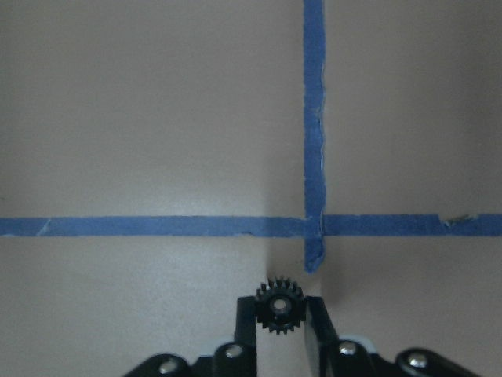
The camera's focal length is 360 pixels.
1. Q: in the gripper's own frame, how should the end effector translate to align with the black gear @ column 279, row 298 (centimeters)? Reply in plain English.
0.1 cm left and 1.3 cm up to line up with the black gear @ column 279, row 298.
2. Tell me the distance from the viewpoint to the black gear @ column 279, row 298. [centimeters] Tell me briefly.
It's 15.3 cm away.
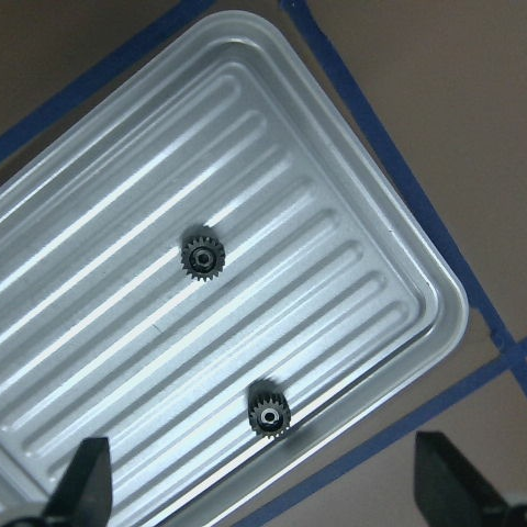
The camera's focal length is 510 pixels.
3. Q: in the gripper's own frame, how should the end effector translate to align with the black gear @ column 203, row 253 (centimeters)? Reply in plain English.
2.1 cm left and 5.6 cm up to line up with the black gear @ column 203, row 253.
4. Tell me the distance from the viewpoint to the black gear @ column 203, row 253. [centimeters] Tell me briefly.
It's 24.3 cm away.
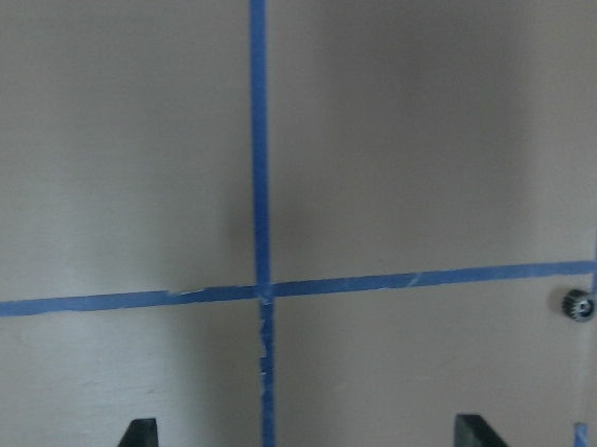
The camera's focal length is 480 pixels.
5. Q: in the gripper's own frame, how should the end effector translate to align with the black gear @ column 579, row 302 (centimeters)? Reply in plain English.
21.2 cm right and 0.2 cm up to line up with the black gear @ column 579, row 302.
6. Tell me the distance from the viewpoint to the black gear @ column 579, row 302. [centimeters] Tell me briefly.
It's 34.5 cm away.
